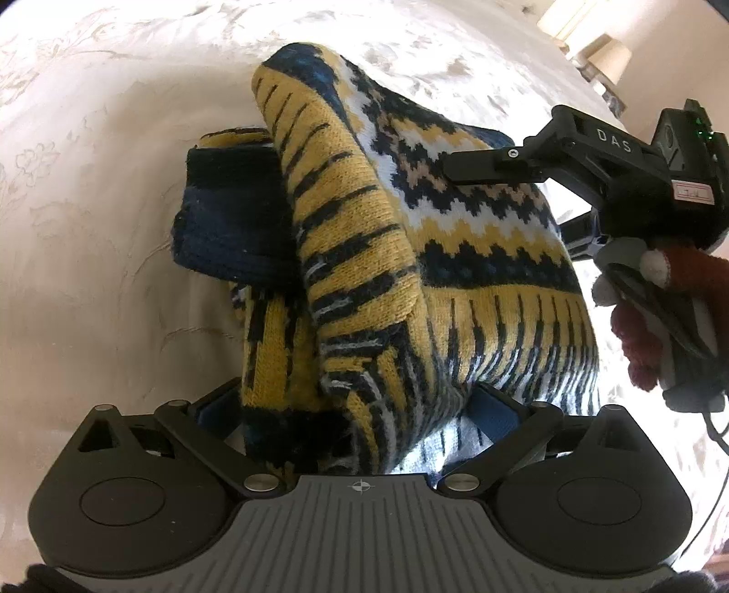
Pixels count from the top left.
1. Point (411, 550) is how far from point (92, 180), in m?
about 0.185 m
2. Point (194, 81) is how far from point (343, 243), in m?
about 0.180 m
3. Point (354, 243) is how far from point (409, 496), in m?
about 0.065 m
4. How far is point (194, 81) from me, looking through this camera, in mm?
about 166 mm
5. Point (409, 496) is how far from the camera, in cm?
about 5.7 cm
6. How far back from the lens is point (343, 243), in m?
about 0.094 m
